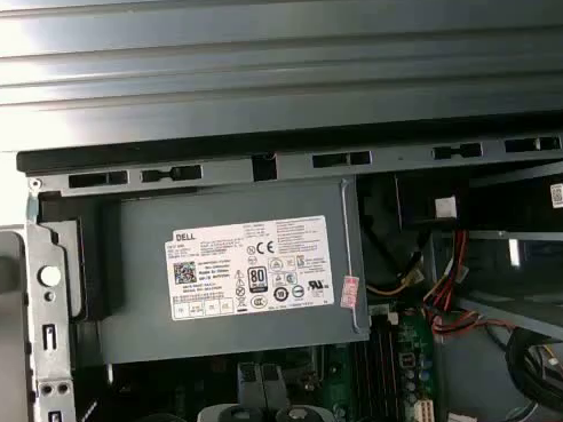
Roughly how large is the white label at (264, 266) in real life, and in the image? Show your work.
Physical span ≈ 7.7 cm
Opposite edges: (168, 276), (329, 260)
Span in the image = √((329 − 168)² + (276 − 260)²) = 162 px
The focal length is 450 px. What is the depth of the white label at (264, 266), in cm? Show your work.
Depth = focal length × physical span ÷ span in the image = 450 × 7.7 ÷ 162 = 21.4 cm
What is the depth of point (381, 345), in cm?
34.9
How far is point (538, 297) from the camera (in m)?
0.33
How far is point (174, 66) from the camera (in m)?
0.38
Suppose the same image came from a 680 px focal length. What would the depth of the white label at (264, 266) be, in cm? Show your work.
Depth = focal length × physical span ÷ span in the image = 680 × 7.7 ÷ 162 = 32.3 cm
